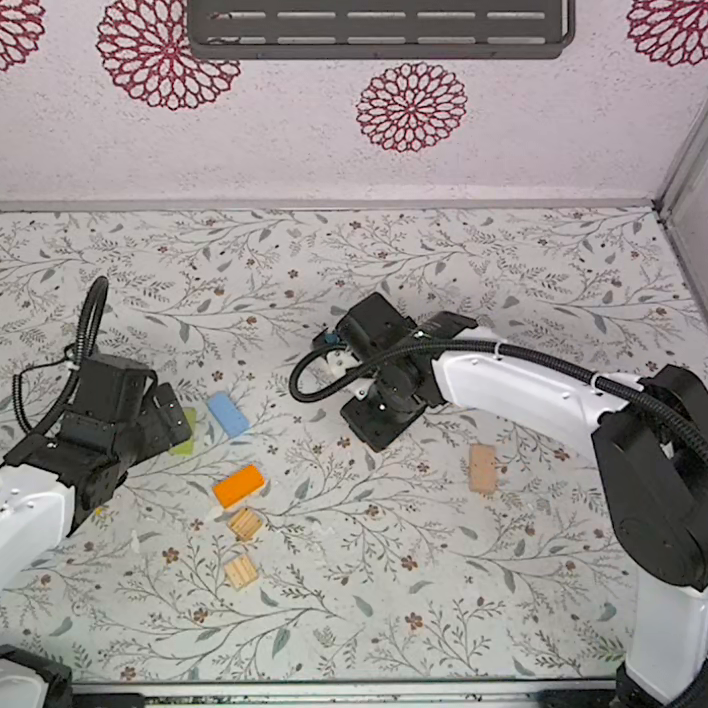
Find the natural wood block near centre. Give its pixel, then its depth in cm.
(245, 524), 88.4 cm
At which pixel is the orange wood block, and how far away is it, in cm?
(230, 490), 92.6 cm
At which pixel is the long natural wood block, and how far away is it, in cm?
(482, 456), 94.8 cm
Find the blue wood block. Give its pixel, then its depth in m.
(231, 417), 0.983 m
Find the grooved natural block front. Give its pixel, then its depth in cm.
(241, 571), 85.1 cm
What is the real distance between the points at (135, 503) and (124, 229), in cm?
47.0
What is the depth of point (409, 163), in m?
1.232
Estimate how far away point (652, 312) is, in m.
1.101
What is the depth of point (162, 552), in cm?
87.4
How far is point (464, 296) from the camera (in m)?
1.124
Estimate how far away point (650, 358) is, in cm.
105.2
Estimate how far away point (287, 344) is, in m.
1.068
